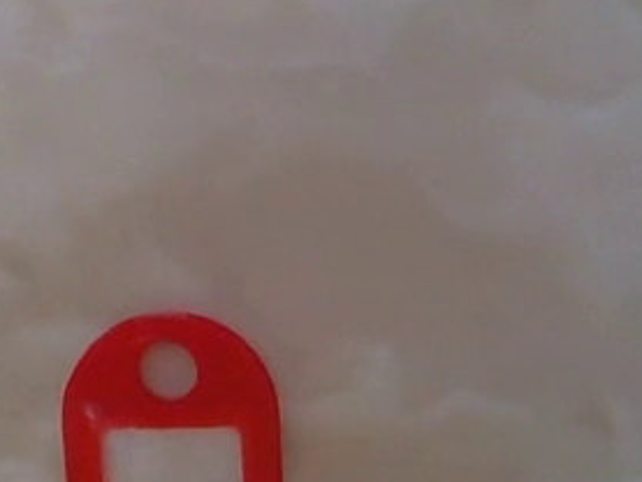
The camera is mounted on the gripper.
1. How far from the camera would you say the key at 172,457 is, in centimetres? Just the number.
9.4
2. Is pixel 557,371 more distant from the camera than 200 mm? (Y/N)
N
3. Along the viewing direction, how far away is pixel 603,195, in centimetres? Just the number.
9.0
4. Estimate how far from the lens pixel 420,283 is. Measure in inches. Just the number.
3.6
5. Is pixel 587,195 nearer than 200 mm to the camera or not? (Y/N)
Y
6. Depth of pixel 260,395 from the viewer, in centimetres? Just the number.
9.3
